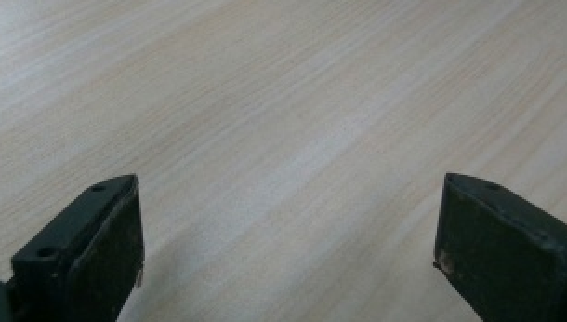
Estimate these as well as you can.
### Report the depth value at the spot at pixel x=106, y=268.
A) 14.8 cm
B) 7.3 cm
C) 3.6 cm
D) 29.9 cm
B

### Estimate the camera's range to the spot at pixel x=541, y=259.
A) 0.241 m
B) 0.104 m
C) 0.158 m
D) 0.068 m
D

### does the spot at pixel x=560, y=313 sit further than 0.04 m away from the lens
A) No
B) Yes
B

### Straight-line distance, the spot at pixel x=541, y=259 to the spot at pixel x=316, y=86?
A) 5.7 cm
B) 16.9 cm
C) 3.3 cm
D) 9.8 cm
D

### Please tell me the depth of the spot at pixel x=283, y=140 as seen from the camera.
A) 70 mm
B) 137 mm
B

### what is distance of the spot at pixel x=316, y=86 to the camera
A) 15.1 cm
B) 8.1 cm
A

